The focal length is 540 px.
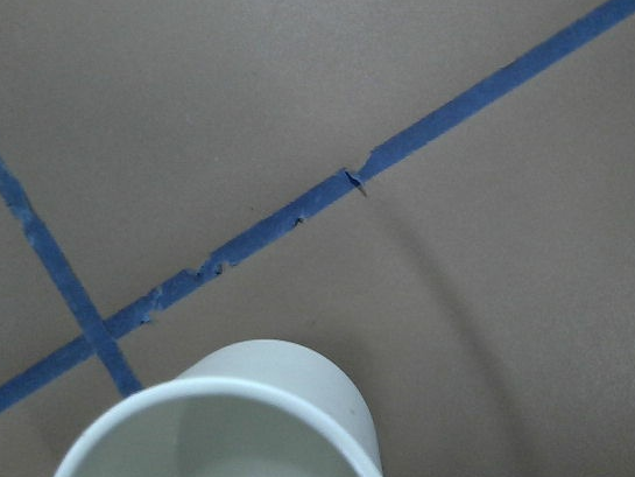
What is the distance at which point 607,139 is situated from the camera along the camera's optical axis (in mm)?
213

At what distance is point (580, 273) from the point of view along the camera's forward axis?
0.21 metres

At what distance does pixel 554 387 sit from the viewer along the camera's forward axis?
21.2 centimetres

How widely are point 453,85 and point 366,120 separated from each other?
0.124ft

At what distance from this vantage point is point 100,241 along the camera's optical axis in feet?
0.74

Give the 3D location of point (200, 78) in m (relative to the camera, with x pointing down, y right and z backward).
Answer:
(-0.067, -0.049, -0.225)

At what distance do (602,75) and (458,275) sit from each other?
0.322ft

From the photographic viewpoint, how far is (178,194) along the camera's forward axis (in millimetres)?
224

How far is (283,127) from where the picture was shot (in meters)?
0.22

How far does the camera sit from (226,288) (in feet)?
0.73

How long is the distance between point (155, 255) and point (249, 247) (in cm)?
4.0

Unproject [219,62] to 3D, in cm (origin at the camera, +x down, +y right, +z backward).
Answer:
(-7.3, -4.1, -22.4)

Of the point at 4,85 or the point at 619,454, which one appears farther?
the point at 4,85

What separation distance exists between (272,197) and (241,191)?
13mm

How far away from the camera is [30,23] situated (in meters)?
0.23

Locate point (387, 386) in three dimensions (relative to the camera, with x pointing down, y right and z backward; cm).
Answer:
(5.9, 2.8, -21.7)

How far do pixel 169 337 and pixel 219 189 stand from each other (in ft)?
0.21

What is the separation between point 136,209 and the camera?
0.23 metres

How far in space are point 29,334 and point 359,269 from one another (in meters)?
0.14
